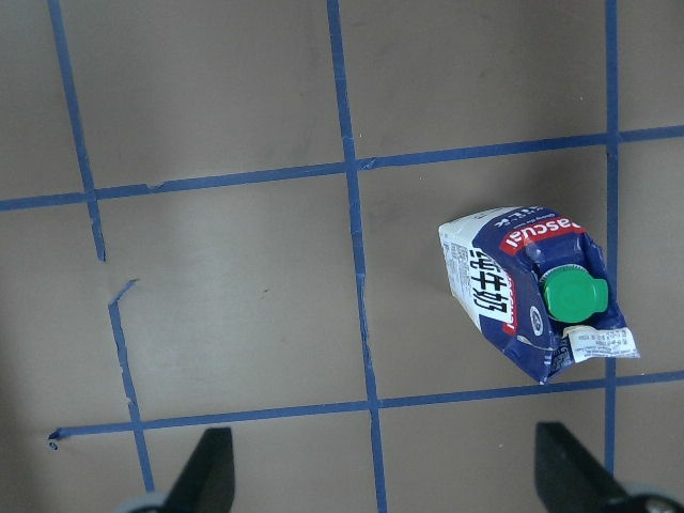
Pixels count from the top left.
In camera coordinates, the surface at (x=264, y=47) has a depth of 429 mm.
In camera coordinates, the surface at (x=454, y=406) has a depth of 497 mm.
Looking through the camera, the surface at (x=344, y=378) is about 492 mm away.
